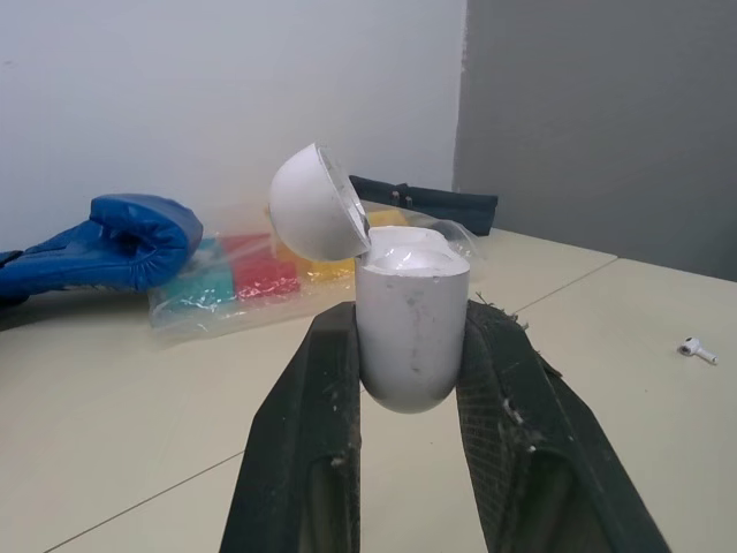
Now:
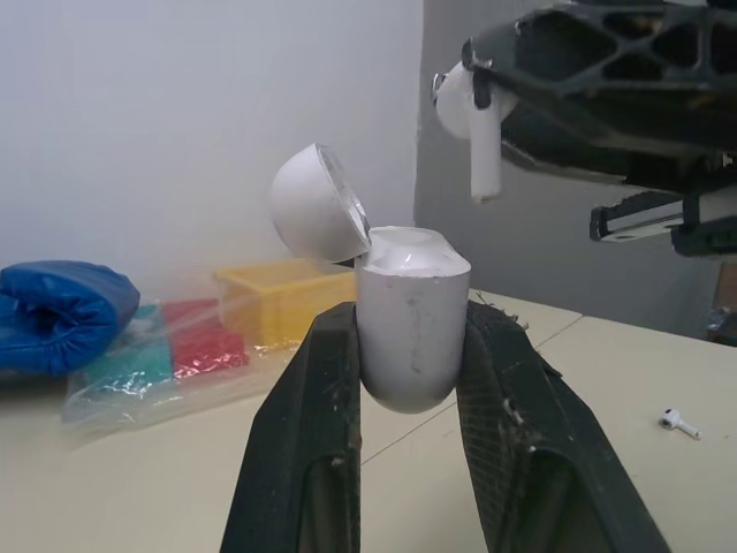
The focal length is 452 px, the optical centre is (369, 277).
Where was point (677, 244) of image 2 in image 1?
moved
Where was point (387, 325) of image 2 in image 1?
moved
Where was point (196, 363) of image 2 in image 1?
[257, 284]
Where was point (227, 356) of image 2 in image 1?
[283, 279]
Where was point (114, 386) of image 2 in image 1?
[190, 300]
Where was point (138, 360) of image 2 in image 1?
[207, 281]
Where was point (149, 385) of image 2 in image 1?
[218, 301]
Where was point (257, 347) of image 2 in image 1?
[309, 273]
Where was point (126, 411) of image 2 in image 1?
[200, 322]
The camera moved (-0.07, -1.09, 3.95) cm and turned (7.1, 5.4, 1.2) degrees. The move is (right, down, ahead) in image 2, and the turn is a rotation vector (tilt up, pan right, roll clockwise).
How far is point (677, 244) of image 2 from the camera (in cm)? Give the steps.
Same point in image 1: it moved, so can't triangulate
Depth ≈ 11.2 cm
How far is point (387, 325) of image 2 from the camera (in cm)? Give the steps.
Same point in image 1: it moved, so can't triangulate
Depth ≈ 7.8 cm
